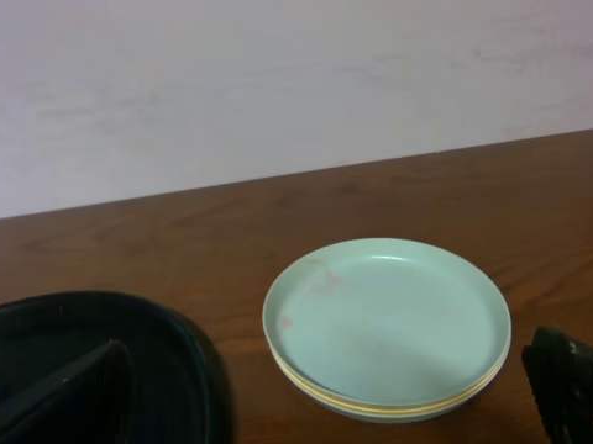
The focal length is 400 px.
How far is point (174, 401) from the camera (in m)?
0.283
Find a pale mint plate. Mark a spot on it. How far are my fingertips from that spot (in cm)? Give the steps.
Where the fingertips would meet: pixel (318, 367), depth ~ 9.5 cm
Pale mint plate: pixel (387, 321), depth ~ 33.2 cm
Ahead = object depth - fingertip depth = 33.2 - 9.5 = 23.7 cm
Right of the fingertips ~ 5.7 cm
Down from the fingertips ~ 4.9 cm
Straight-line distance = sqrt(ahead**2 + right**2 + down**2) = sqrt(23.7**2 + 5.7**2 + 4.9**2) = 24.9 cm
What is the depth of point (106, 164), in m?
0.578
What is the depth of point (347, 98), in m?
0.575
